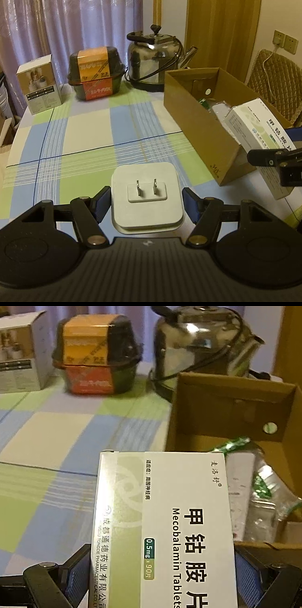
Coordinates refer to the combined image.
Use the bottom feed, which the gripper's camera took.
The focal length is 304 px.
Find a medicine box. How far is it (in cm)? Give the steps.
Location: (167, 538)
Opposite edges: (92, 541), (233, 547)
Size in the image = √((233 − 92)² + (547 − 541)²) = 141 px
Physical size ≈ 6.3 cm
Depth = focal length × physical size / size in the image = 304 × 6.3 / 141 = 13.6 cm
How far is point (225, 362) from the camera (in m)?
0.557
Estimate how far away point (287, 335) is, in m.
0.689
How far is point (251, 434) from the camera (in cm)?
55.2
